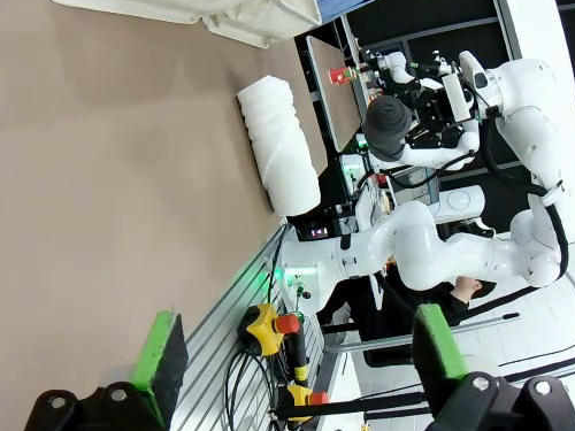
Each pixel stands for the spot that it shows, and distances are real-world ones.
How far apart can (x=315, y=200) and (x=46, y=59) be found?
444mm

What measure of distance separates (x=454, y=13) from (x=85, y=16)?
15.252 ft

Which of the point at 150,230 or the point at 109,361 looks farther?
the point at 150,230

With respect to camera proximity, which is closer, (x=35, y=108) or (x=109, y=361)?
(x=35, y=108)

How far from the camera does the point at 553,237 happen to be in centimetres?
75.7

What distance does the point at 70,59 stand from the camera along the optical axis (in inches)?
11.64

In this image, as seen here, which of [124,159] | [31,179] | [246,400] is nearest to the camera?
[31,179]

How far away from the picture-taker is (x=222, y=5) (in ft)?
1.487

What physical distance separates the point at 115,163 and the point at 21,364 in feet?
0.618

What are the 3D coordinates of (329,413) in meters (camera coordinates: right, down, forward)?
(0.075, 0.359, 0.697)

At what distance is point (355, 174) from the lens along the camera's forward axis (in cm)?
217.4

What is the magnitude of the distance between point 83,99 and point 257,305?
0.642 metres

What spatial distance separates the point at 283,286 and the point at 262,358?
0.693 ft

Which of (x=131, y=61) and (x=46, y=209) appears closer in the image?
(x=46, y=209)

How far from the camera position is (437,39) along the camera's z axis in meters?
4.117

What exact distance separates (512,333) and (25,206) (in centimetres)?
347.2

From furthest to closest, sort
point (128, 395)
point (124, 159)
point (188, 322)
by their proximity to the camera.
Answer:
point (188, 322)
point (124, 159)
point (128, 395)

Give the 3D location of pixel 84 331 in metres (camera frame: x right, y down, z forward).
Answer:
(-0.145, 0.084, 0.266)

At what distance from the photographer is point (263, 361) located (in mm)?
833

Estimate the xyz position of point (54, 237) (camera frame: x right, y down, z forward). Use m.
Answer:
(-0.162, 0.016, 0.259)

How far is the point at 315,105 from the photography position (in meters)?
2.014

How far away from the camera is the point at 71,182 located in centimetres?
28.3

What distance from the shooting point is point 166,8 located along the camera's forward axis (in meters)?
0.410
